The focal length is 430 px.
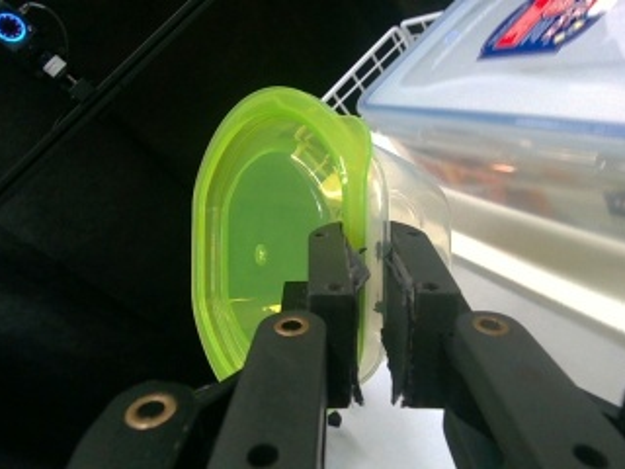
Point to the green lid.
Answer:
(256,223)

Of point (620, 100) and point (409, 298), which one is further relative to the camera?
point (620, 100)

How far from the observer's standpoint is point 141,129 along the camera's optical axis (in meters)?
1.154

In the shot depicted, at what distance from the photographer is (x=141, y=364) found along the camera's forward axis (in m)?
1.280

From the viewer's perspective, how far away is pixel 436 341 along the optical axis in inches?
3.07

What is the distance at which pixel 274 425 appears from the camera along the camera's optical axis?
5.4 centimetres

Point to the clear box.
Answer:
(600, 108)

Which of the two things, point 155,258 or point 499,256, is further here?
point 155,258

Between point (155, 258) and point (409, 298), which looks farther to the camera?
point (155, 258)

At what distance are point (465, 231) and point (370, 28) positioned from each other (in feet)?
4.214

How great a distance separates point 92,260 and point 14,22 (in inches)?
22.72

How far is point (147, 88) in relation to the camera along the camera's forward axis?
3.664 ft

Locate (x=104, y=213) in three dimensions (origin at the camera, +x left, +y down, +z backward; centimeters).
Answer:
(55.6, -5.5, -115.6)

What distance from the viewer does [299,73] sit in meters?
1.271

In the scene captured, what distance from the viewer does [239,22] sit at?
1147 mm

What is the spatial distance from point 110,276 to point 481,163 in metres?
1.193

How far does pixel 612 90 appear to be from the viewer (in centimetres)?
13.3

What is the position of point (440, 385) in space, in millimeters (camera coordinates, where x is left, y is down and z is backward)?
(-24, 28, -79)

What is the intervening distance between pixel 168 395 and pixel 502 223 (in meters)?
0.194
